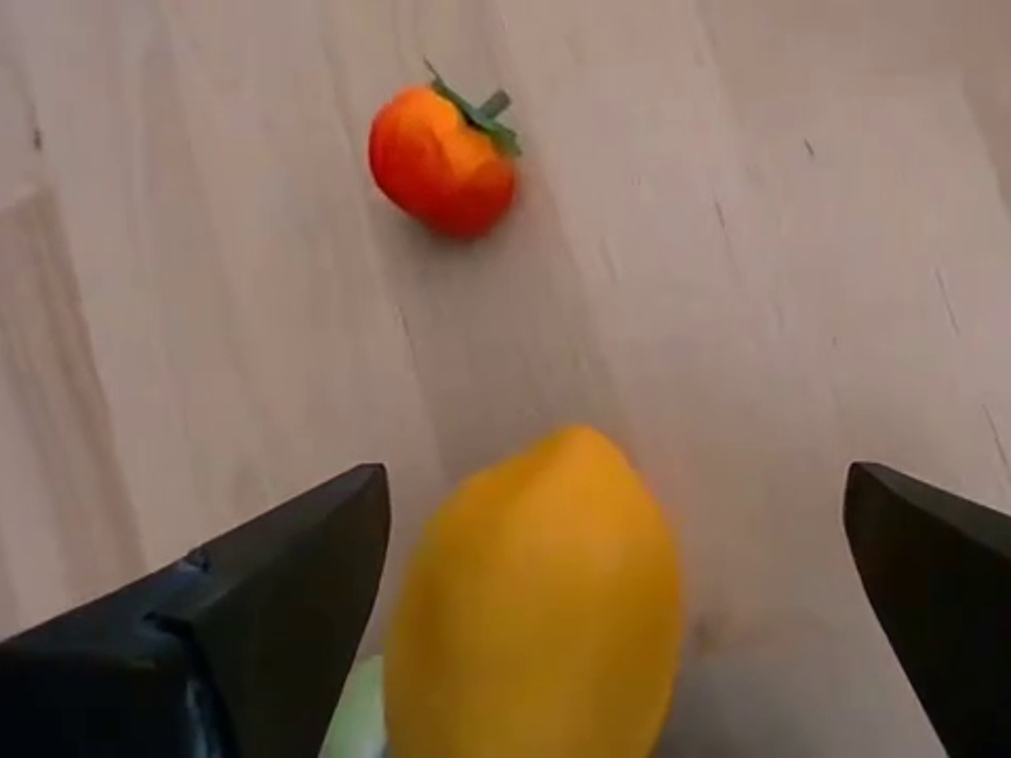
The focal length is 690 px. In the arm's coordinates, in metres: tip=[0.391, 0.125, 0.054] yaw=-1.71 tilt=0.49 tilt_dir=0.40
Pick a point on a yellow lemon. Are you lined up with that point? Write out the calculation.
Yellow lemon: pixel (533, 601)
Spot straight below the gripper: (645, 481)
Offset right in the image ≈ -0.017 m
Offset up in the image ≈ -0.020 m
Image right, in the arm's axes = (cos(yaw), sin(yaw)) = (cos(-1.71), sin(-1.71)) = (-0.139, -0.990)
Image up, in the arm's axes = (-sin(yaw), cos(yaw)) = (0.990, -0.139)
Move = offset right × image right + offset up × image up = -0.017 × (-0.139, -0.990) + (-0.020) × (0.990, -0.139) = (-0.017, 0.020) m
New position = tip + move = (0.391, 0.125) + (-0.017, 0.020) = (0.374, 0.145) m
Length of the move = √((-0.017)² + 0.020²) = 0.026 m
Lined up (within 0.02 m)? 0.026 ≥ 0.02, so no
